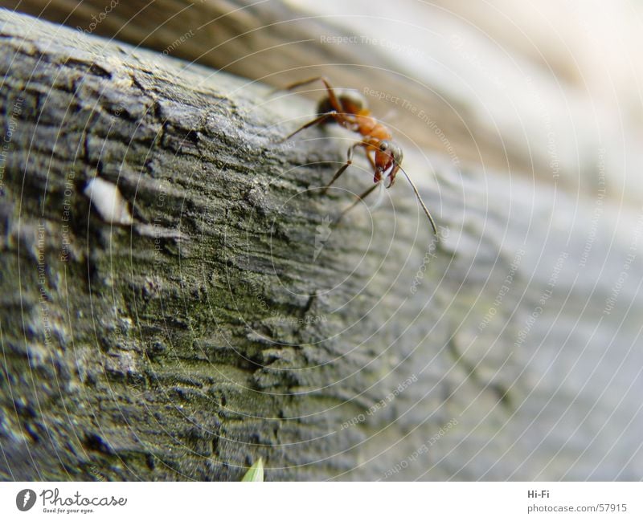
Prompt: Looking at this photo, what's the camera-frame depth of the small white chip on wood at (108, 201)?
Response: 2.4 cm

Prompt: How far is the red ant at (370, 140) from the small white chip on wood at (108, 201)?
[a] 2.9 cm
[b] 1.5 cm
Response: [b]

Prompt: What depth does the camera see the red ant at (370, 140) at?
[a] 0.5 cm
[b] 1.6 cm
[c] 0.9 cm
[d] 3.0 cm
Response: [d]

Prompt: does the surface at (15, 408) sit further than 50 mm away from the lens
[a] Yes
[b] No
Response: [b]

